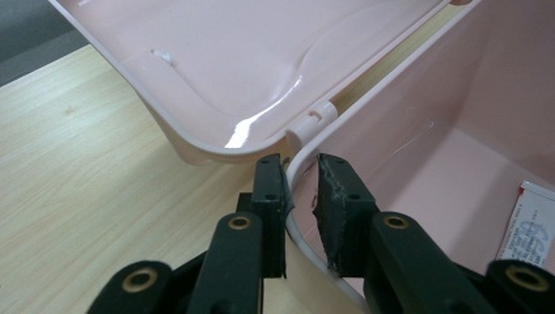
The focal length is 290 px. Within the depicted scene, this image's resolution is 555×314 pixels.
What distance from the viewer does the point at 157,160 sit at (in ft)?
0.791

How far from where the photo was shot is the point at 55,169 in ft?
0.776

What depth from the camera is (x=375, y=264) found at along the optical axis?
0.223 ft

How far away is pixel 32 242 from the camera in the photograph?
20.4 centimetres

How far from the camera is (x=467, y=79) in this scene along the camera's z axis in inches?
8.67

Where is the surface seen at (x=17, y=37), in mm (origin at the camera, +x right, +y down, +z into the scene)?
(-1195, -552, 1300)

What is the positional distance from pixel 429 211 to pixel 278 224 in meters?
0.177

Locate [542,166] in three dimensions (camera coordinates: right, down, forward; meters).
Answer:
(0.206, 0.007, 0.219)

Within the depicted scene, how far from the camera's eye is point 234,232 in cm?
6.5

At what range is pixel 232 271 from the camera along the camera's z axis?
0.176ft

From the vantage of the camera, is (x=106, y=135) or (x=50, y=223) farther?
(x=106, y=135)

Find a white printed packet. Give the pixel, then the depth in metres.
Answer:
(532,221), 0.200 metres

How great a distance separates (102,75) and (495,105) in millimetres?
367

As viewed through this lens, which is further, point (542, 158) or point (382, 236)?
point (542, 158)

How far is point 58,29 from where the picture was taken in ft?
4.382

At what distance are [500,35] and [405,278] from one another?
21.6 centimetres

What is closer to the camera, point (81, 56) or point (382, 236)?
point (382, 236)

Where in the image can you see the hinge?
(313, 118)

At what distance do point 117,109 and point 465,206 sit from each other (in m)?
0.312
